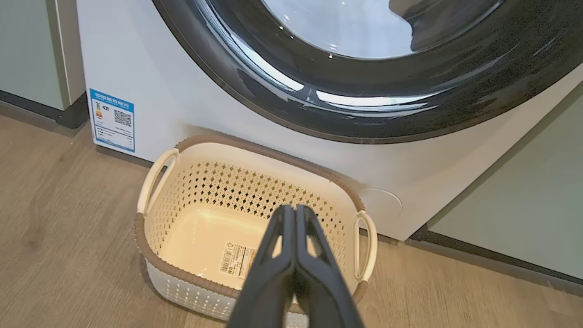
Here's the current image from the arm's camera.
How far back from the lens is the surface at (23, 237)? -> 19.0 inches.
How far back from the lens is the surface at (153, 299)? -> 18.7 inches.
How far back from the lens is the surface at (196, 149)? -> 19.7 inches.
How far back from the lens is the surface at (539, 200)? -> 20.7 inches.
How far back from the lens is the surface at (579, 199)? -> 20.2 inches.
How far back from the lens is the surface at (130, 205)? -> 21.9 inches.
